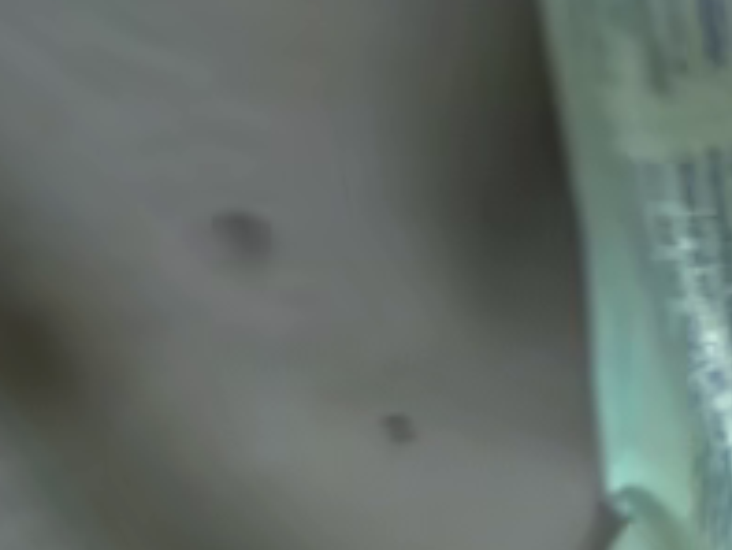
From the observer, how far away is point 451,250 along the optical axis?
0.14 meters

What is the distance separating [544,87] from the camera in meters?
0.13

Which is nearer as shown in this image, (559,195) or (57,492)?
(559,195)

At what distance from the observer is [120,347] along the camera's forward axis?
0.15 meters

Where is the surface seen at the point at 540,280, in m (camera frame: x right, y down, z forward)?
(0.020, 0.001, 0.138)

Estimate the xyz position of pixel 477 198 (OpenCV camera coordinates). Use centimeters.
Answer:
(1.3, -0.9, 13.7)

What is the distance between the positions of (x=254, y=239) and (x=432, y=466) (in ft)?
0.11

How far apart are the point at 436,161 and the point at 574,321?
0.079 feet

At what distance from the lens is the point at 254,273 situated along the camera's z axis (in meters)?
0.14

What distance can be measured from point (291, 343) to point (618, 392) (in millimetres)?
38

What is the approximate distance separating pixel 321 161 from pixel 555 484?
47 mm

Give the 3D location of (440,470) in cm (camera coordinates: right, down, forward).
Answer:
(0.9, 2.4, 14.9)

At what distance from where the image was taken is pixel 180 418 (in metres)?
0.15

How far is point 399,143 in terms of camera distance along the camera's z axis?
136 mm

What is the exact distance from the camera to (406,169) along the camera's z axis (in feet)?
0.45

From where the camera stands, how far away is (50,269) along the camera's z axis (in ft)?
0.49

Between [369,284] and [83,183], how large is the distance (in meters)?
0.03

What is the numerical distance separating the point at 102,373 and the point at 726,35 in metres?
0.08

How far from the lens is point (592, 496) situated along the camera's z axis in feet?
0.48
